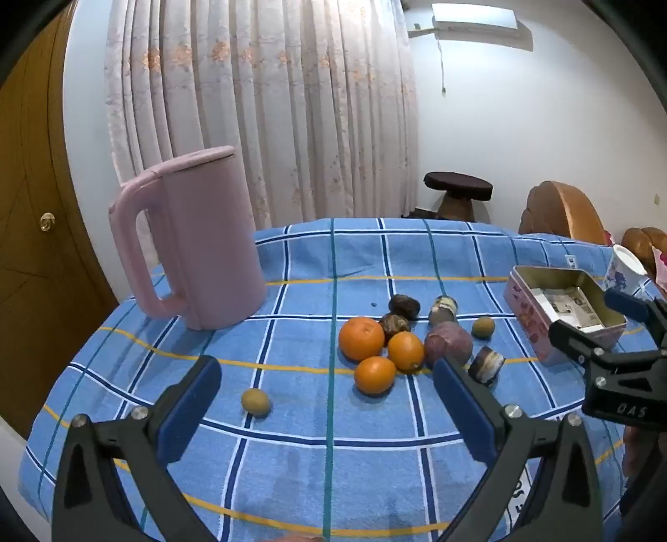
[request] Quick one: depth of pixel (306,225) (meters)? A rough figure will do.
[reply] I'd say 0.41 m.
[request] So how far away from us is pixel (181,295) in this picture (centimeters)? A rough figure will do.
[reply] About 27 cm.
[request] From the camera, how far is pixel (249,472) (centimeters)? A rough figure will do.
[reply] Close to 16 cm.
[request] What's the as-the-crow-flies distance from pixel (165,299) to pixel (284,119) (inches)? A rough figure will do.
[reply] roughly 41 in
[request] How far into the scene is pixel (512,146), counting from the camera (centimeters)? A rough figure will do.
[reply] The depth is 160 cm.
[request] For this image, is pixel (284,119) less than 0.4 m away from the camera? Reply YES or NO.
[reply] NO.
